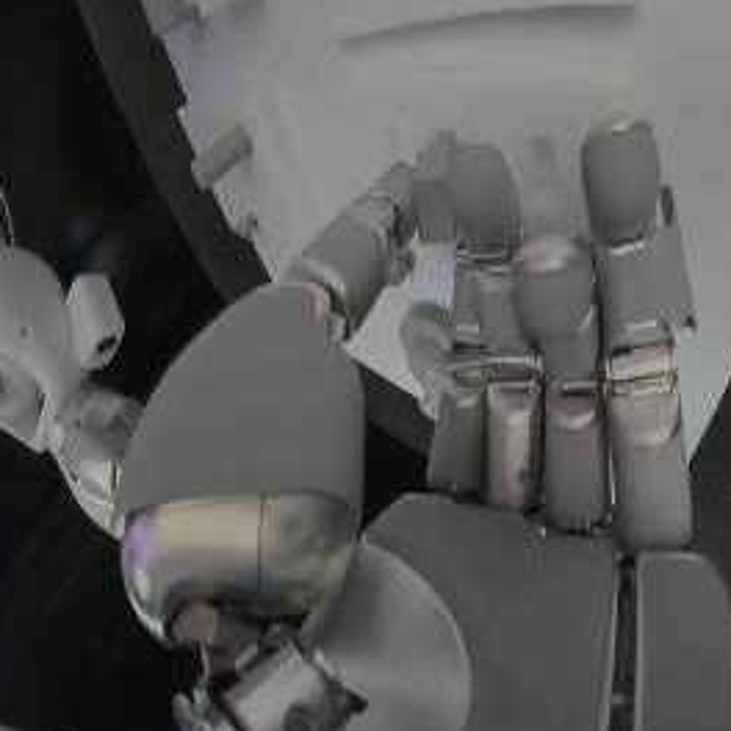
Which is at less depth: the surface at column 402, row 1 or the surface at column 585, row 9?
The surface at column 585, row 9.
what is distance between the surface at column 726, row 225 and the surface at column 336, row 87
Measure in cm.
Roughly 15.5cm.
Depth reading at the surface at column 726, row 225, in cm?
Roughly 7.3cm.
